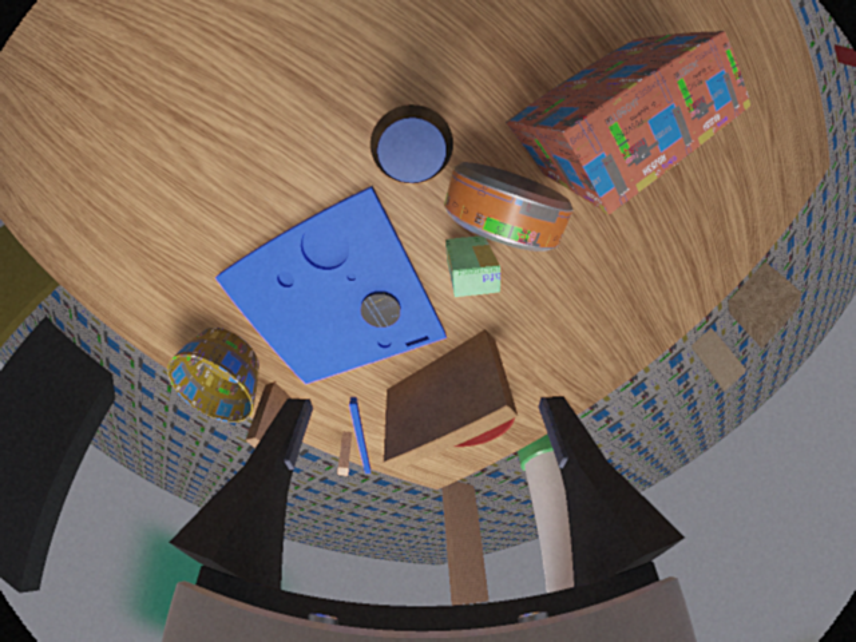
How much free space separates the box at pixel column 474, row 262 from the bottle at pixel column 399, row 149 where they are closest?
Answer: 2.7 inches.
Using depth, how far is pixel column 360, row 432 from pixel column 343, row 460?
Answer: 1.9 inches.
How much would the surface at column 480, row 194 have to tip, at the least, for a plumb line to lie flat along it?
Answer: 47°.
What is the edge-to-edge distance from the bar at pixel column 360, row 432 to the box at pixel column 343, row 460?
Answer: 0.3 inches.
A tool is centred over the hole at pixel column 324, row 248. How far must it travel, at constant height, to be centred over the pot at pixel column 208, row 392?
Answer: 8.2 inches.
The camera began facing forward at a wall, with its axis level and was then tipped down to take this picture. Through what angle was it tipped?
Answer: 52°.
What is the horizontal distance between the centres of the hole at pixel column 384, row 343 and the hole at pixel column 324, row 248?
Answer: 4.5 inches.
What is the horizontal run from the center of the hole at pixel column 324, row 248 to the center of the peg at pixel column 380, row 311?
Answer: 3.0 inches.
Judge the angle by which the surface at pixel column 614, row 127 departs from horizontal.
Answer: 0°.
